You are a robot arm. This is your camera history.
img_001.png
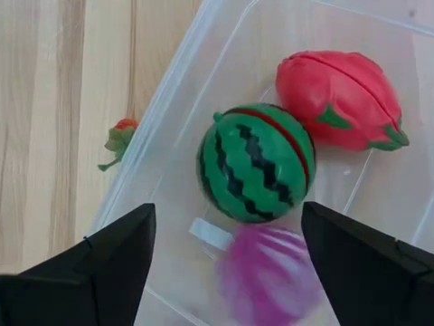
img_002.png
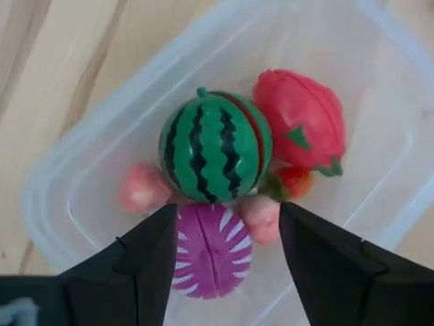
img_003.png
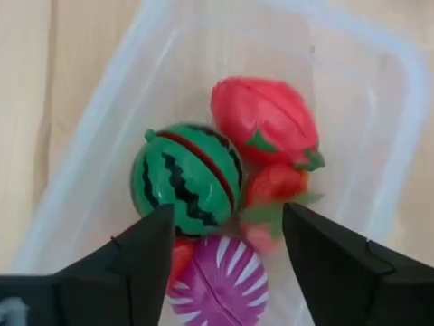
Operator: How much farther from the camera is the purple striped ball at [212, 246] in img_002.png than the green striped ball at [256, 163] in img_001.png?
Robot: 2.1 centimetres.
